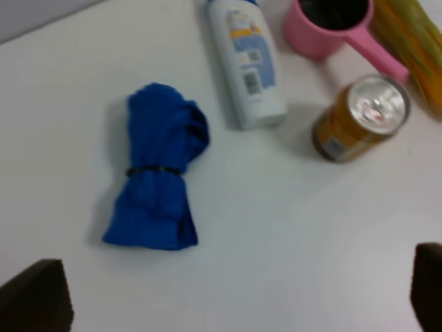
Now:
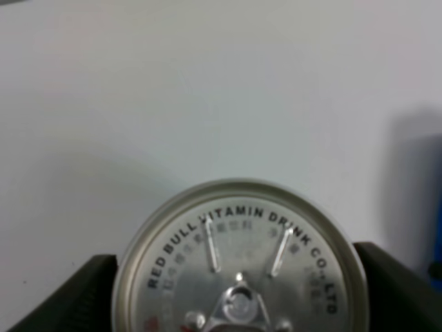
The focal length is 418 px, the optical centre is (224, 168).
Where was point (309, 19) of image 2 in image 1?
[36, 61]
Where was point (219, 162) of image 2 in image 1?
[3, 156]
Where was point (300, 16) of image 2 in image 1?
[30, 61]
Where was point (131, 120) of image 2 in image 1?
out of view
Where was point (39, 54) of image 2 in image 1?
out of view
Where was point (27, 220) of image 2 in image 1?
out of view
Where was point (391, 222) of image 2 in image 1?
[107, 158]
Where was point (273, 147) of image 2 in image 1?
[33, 138]
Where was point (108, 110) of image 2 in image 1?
out of view
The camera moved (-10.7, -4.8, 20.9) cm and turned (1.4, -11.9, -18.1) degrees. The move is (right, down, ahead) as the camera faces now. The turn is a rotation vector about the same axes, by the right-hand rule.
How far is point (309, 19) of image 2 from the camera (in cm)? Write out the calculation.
Same point in image 1: (36, 61)
Lens distortion: small
Corrected for the turn = (36, 61) rotated by (-1.4, 11.9, 18.1) degrees = (169, 41)
Parallax in x = 169 − 309 = -140 px
Pixels from centre = 169 − 224 = -55 px
Depth = (focal length × move right − pixels from centre × move ahead) / parallax = (418 × (-10.7) − (-55) × 20.9) / (-140) = (-4472.6 − (-1149.5)) / (-140) = -3323.1 / (-140) = 23.7 cm
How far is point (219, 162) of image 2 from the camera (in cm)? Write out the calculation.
Same point in image 1: (3, 156)
Lens distortion: small
Corrected for the turn = (3, 156) rotated by (-1.4, 11.9, 18.1) degrees = (115, 117)
Parallax in x = 115 − 219 = -104 px
Pixels from centre = 115 − 224 = -109 px
Depth = (focal length × move right − pixels from centre × move ahead) / parallax = (418 × (-10.7) − (-109) × 20.9) / (-104) = (-4472.6 − (-2278.1)) / (-104) = -2194.5 / (-104) = 21.1 cm
